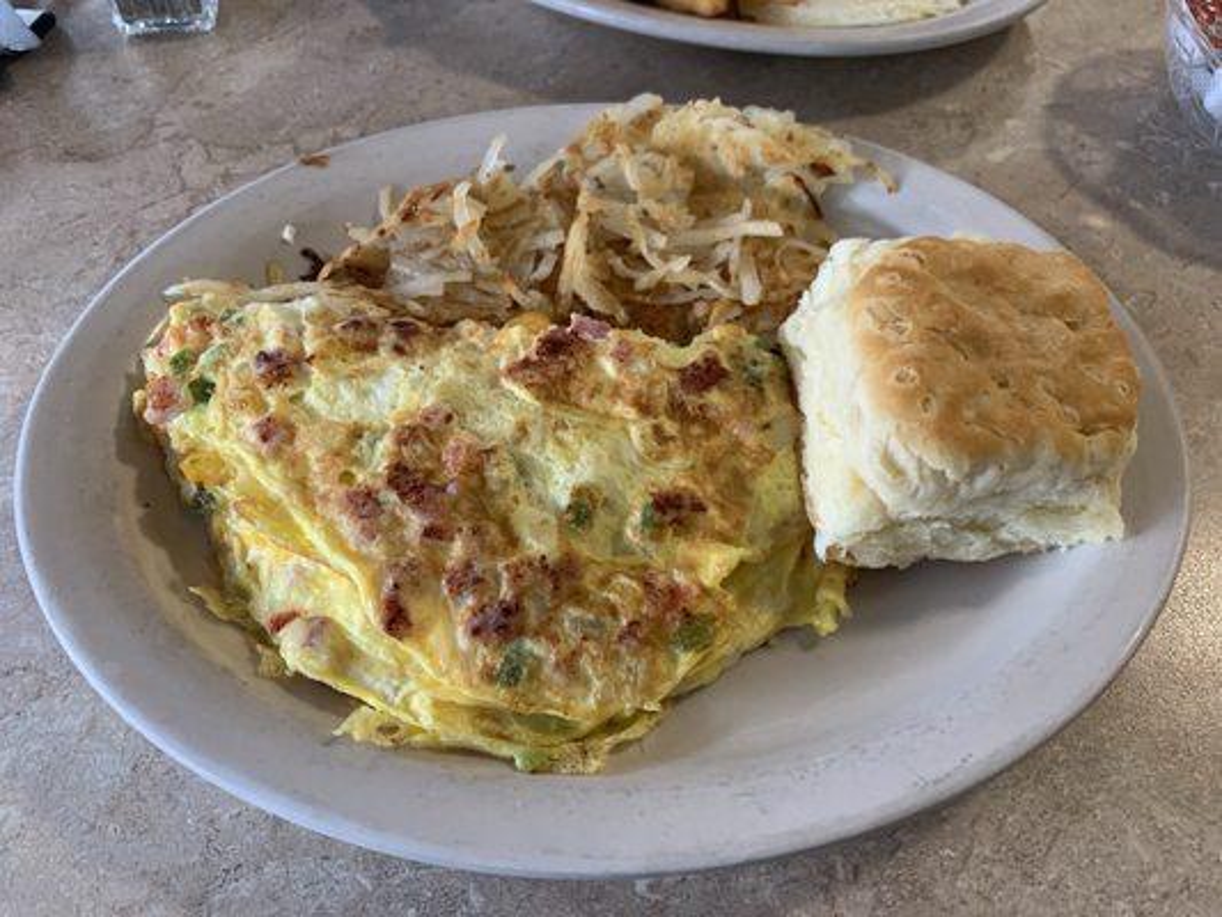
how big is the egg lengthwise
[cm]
18.4 cm

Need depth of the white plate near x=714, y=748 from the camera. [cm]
43.7 cm

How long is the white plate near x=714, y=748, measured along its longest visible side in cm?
27.3 cm

